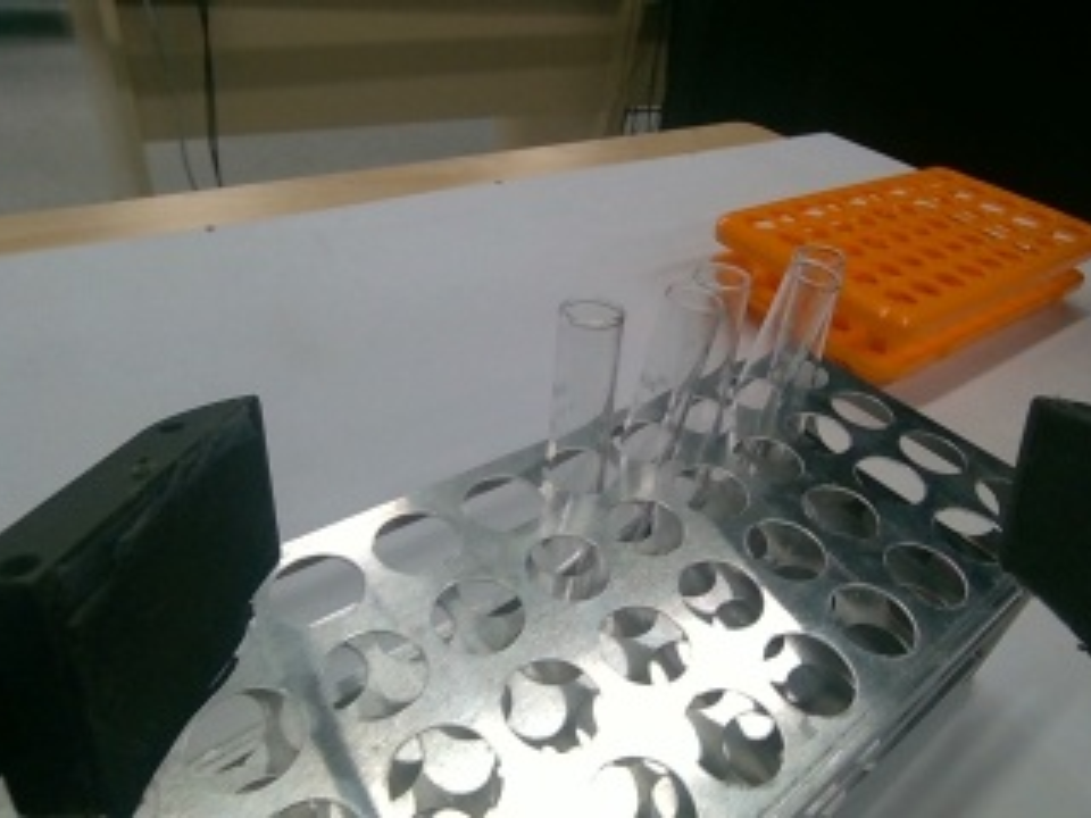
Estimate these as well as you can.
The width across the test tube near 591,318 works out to 0.014m.
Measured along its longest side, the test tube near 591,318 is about 0.046m.
